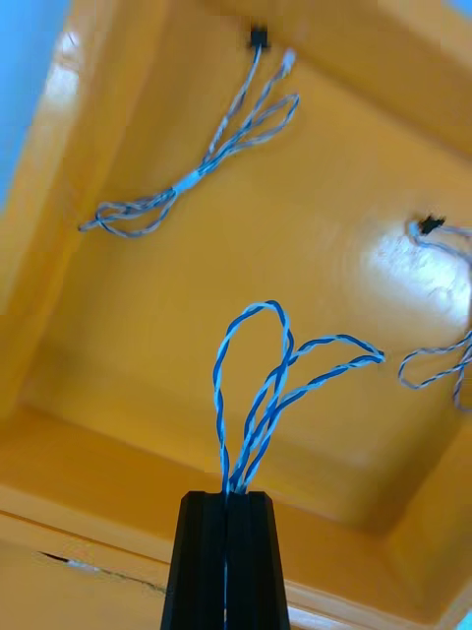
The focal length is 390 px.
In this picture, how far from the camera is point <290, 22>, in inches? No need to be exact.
Roughly 8 in.

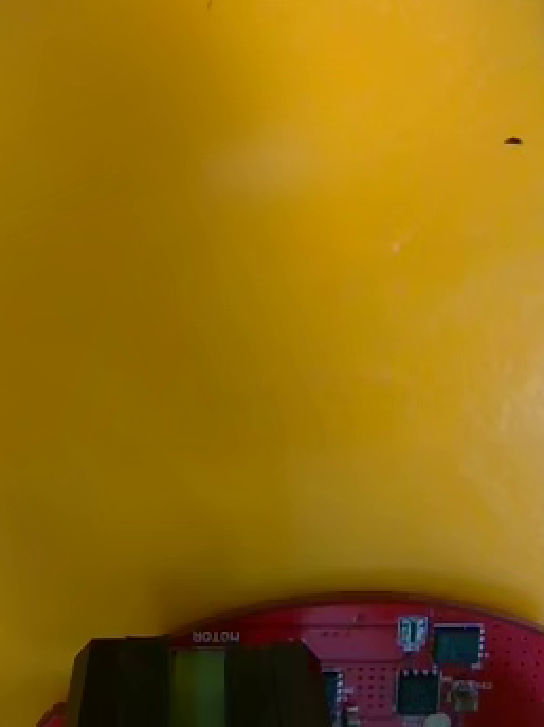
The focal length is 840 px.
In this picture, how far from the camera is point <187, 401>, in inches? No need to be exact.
Roughly 4 in.

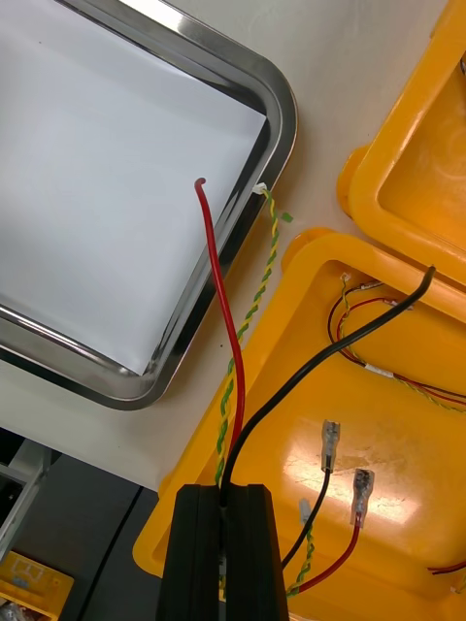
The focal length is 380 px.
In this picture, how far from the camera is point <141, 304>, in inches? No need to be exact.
Roughly 12 in.

